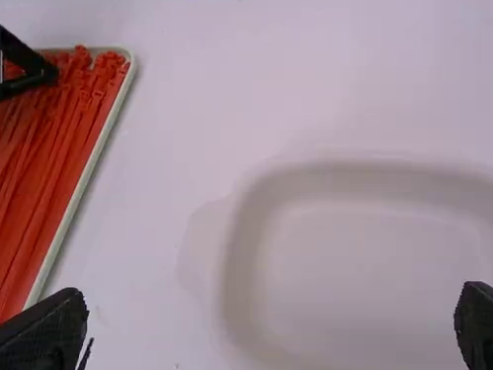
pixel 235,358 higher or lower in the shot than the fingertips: Lower.
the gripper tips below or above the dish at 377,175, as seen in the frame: Below.
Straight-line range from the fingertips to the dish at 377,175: 7.3 inches.
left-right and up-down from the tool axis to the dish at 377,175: 2.8 inches right / 1.9 inches down.
